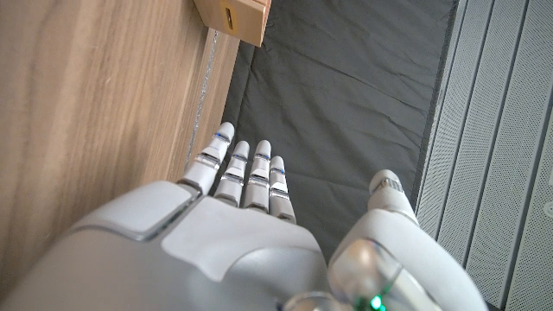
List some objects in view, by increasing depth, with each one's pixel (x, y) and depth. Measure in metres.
1. dark gray fabric sheet: [342, 92]; 0.720 m
2. gray perforated metal panel: [493, 74]; 1.305 m
3. gray perforated metal panel: [459, 90]; 1.422 m

